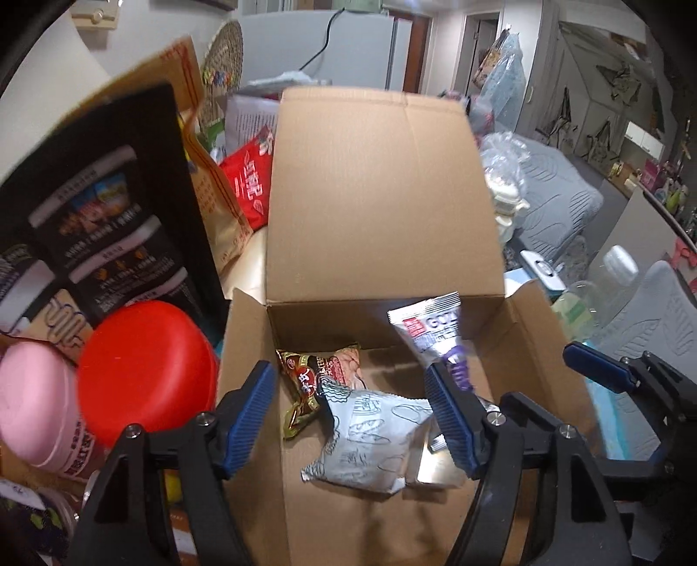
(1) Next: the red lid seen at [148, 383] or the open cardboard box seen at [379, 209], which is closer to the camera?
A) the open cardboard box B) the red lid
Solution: B
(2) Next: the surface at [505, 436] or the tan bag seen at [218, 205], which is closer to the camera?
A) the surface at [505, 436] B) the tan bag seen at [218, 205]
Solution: A
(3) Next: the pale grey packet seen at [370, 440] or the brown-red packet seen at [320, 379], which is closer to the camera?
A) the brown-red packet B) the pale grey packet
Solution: B
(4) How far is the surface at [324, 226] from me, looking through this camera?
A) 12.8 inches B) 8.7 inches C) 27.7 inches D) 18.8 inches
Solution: B
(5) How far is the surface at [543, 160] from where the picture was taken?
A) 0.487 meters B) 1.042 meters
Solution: A
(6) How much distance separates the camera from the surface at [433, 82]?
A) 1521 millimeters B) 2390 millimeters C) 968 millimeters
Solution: B
